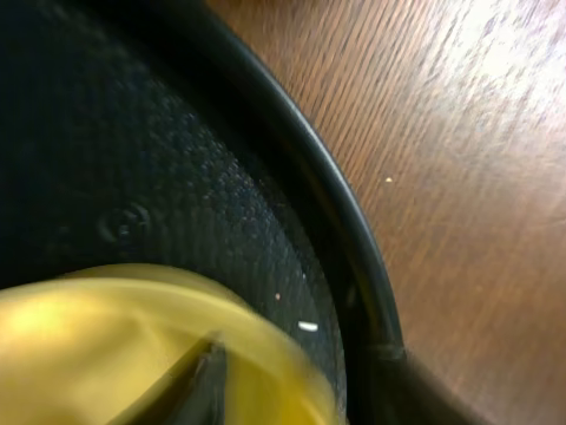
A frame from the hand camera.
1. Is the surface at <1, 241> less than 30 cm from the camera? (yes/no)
Yes
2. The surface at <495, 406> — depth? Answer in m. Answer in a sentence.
Relative to the camera, the surface at <495, 406> sits at a depth of 0.170 m.
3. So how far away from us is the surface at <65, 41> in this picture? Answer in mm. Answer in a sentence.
The distance between the lens and the surface at <65, 41> is 105 mm.
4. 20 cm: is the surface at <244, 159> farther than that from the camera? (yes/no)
No
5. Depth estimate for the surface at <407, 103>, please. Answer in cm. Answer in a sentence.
Seen from the camera, the surface at <407, 103> lies at a depth of 12.9 cm.
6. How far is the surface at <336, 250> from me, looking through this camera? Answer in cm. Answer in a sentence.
The depth of the surface at <336, 250> is 12.7 cm.
